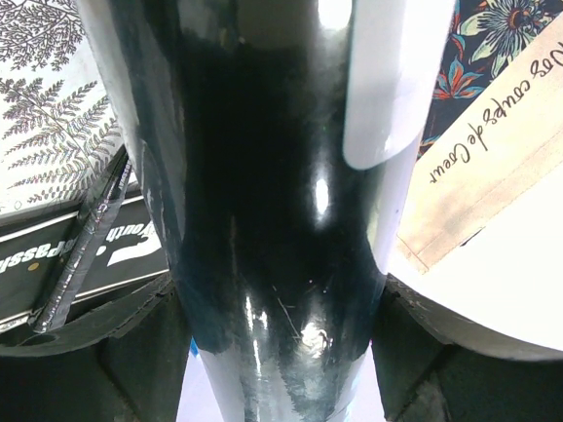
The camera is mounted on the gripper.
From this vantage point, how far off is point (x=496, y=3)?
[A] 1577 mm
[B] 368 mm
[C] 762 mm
B
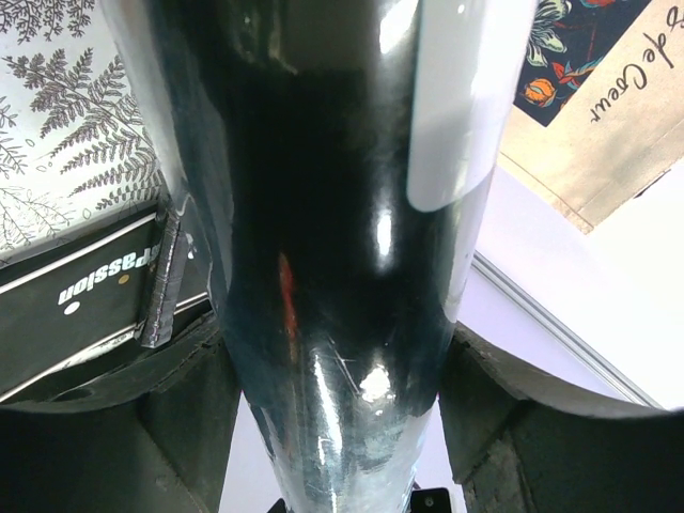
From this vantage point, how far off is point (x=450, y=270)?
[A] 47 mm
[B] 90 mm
B
